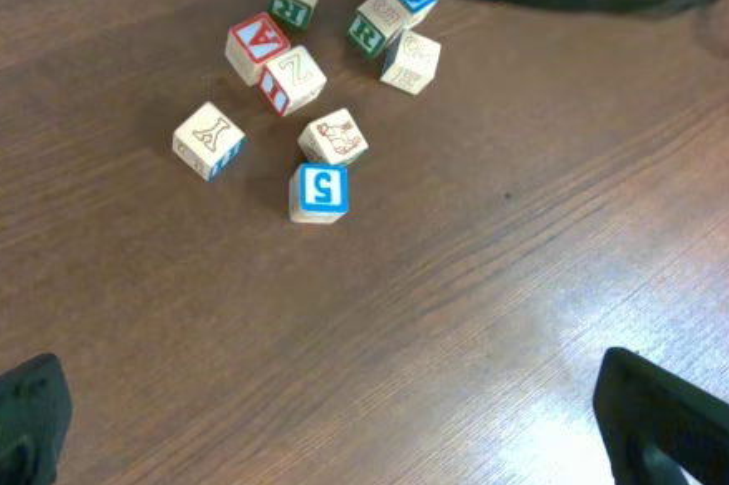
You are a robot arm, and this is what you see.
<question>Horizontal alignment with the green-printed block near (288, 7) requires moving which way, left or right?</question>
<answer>Left</answer>
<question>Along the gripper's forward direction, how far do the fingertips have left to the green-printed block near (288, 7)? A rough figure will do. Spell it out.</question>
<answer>Thirty-two centimetres</answer>
